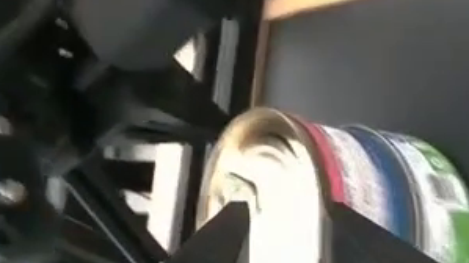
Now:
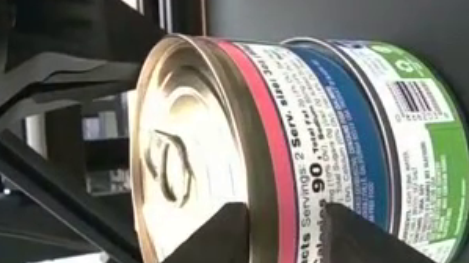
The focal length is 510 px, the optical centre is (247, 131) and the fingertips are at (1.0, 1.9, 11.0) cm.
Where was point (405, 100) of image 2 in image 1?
[435, 189]
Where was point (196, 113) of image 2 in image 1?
[271, 167]
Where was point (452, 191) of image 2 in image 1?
[460, 262]
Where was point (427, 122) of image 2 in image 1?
[448, 208]
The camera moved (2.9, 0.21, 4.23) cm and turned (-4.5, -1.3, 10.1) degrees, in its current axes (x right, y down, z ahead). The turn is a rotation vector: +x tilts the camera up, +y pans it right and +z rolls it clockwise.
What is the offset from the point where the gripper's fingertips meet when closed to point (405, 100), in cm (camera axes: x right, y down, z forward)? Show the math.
In image 1: (435, 189)
Lens distortion: small
Corrected for the turn = (435, 189) rotated by (4.5, 1.3, -10.1) degrees = (451, 114)
Parallax in x = 451 − 405 = 46 px
Pixels from centre = 451 − 247 = 204 px
Depth = (focal length × move right − pixels from centre × move ahead) ÷ parallax = (510 × 2.9 − 204 × 4.23) ÷ 46 = (1479 − 862.92) ÷ 46 = 616.08 ÷ 46 = 13.4 cm
Right of the camera = (x − centre x) × depth ÷ focal length = (405 − 247) × 13.4 ÷ 510 = 4.2 cm
Down from the camera = (y − centre y) × depth ÷ focal length = (100 − 131) × 13.4 ÷ 510 = -0.8 cm
Offset = (right, down, depth) − fingertips = (4.2, -0.8, 13.4) − (1.0, 1.9, 11.0) = (3.2, -2.7, 2.4) cm
Would closing now pinch that exact spot? no
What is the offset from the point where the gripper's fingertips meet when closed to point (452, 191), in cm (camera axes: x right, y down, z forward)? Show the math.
In image 1: (460, 262)
Lens distortion: small
Corrected for the turn = (460, 262) rotated by (4.5, 1.3, -10.1) degrees = (487, 181)
Parallax in x = 487 − 452 = 35 px
Pixels from centre = 487 − 247 = 240 px
Depth = (focal length × move right − pixels from centre × move ahead) ÷ parallax = (510 × 2.9 − 240 × 4.23) ÷ 35 = (1479 − 1015.2) ÷ 35 = 463.8 ÷ 35 = 13.3 cm
Right of the camera = (x − centre x) × depth ÷ focal length = (452 − 247) × 13.3 ÷ 510 = 5.3 cm
Down from the camera = (y − centre y) × depth ÷ focal length = (191 − 131) × 13.3 ÷ 510 = 1.6 cm
Offset = (right, down, depth) − fingertips = (5.3, 1.6, 13.3) − (1.0, 1.9, 11.0) = (4.3, -0.3, 2.3) cm
Would closing now pinch that exact spot? no
